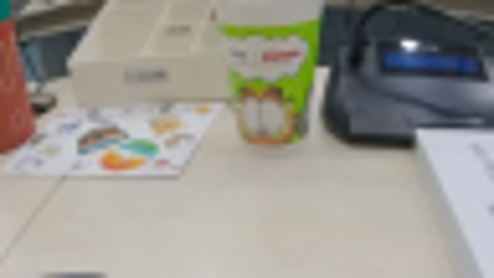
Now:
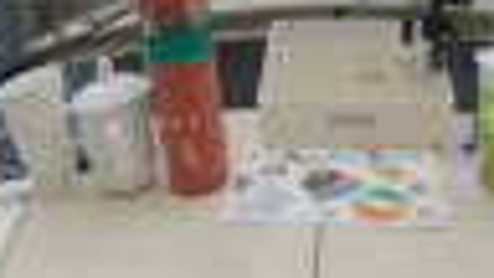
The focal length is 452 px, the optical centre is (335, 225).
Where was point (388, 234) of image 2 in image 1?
[114, 183]
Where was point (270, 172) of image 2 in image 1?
[63, 129]
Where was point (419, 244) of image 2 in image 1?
[132, 194]
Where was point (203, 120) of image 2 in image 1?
out of view
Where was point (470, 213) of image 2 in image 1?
[213, 165]
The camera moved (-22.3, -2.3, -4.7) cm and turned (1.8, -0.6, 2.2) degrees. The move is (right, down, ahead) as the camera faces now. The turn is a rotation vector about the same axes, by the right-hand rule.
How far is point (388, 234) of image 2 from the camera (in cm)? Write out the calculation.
Match in image 1: (114, 183)
Lens distortion: too large to triangulate
Estimated depth ≈ 38.4 cm
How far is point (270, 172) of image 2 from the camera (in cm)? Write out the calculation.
Match in image 1: (63, 129)
Lens distortion: too large to triangulate
Estimated depth ≈ 46.7 cm
